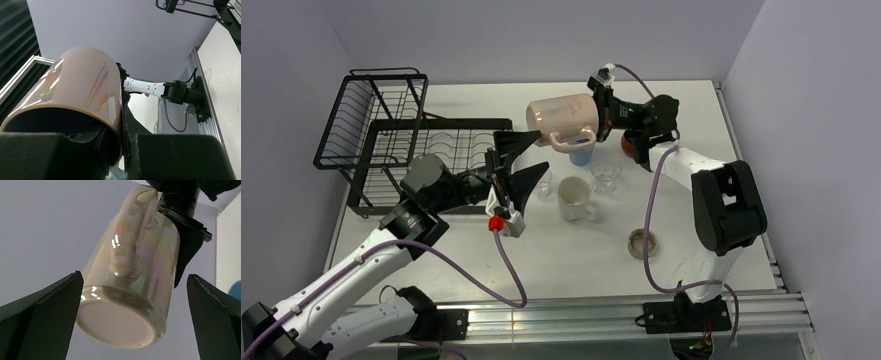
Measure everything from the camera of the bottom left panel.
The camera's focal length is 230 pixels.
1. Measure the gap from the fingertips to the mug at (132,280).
about 1.9 centimetres
